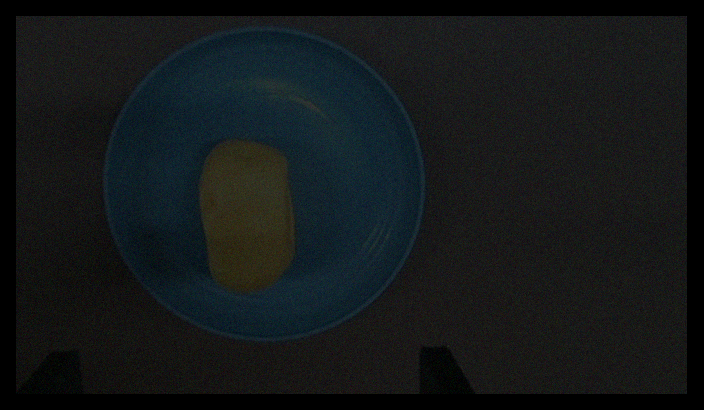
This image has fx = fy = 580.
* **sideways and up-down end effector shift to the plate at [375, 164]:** 3 inches right, 1 inch up
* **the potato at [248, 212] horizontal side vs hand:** Left
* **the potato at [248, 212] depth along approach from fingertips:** 6 inches
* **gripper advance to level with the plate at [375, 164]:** 8 inches
